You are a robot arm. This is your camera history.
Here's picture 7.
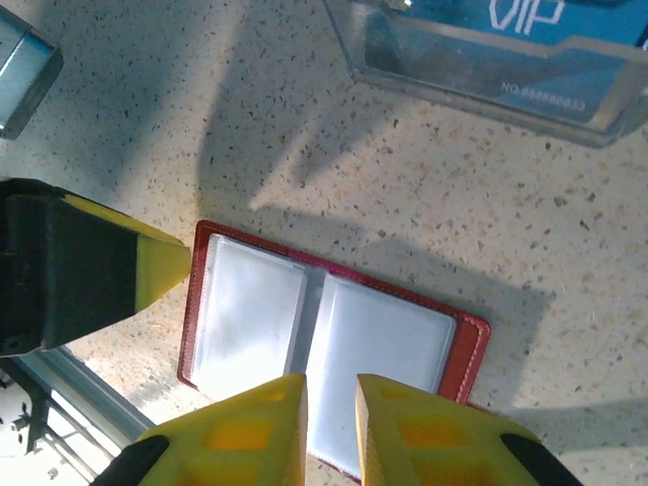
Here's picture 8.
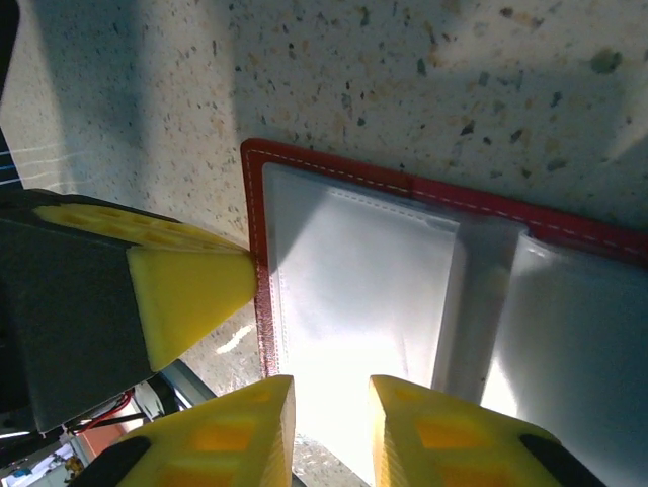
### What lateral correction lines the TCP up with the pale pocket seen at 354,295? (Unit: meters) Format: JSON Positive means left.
{"left_m": -0.007}

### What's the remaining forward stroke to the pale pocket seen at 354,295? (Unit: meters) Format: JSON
{"result_m": 0.025}

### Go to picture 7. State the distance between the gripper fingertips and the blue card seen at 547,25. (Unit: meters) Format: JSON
{"result_m": 0.123}

